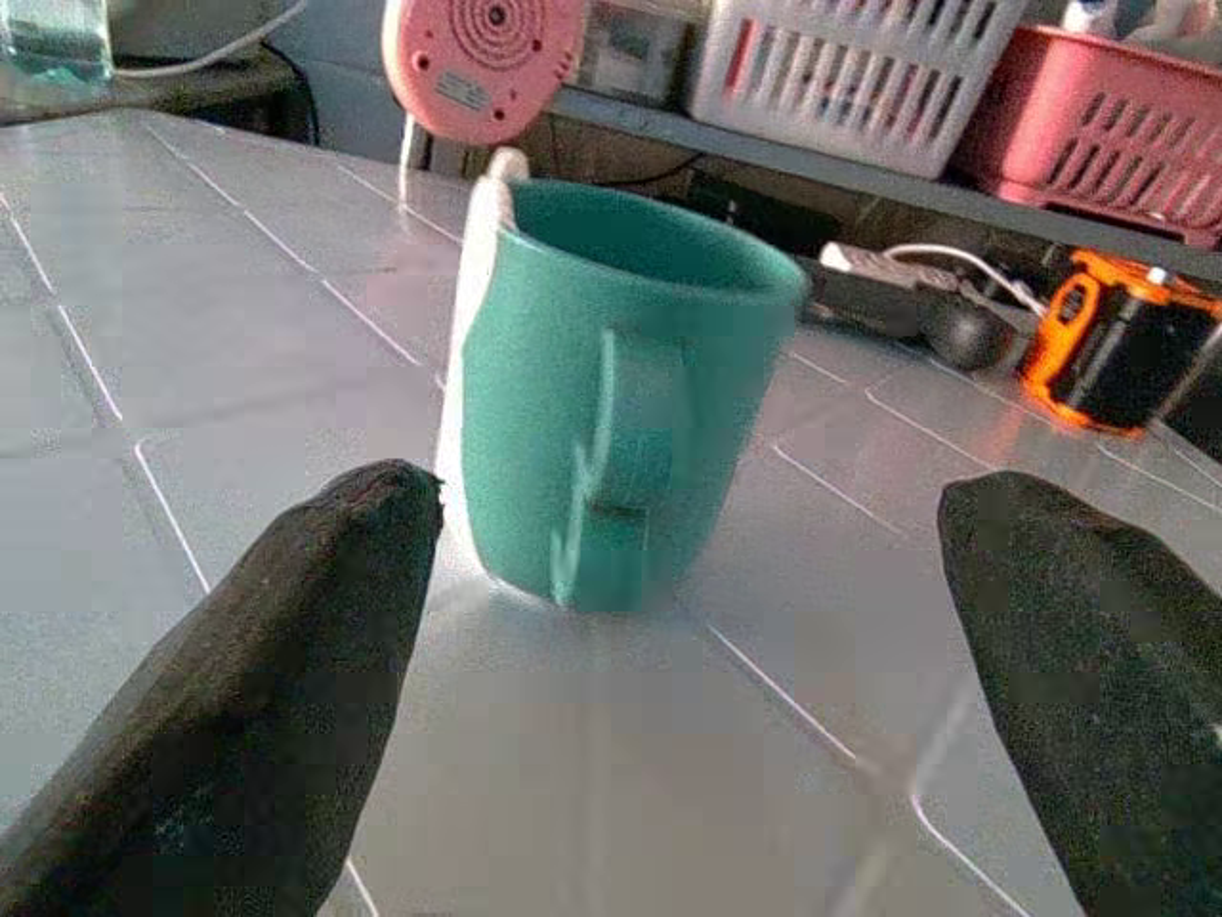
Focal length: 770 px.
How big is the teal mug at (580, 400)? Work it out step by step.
Actual span ~ 11.1 cm
Edges: (510, 582), (657, 203)
Span in the image = sqrt((657 - 510)**2 + (582 - 203)**2) = 407 px
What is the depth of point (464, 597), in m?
0.196
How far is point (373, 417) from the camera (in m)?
0.261
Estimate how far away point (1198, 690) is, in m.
0.061
